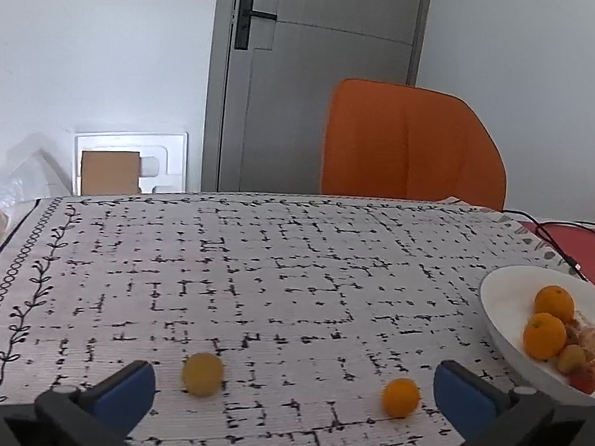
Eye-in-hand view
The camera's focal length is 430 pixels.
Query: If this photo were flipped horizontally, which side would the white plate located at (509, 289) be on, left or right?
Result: Left.
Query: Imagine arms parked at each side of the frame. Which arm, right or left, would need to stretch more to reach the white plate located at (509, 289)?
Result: Left.
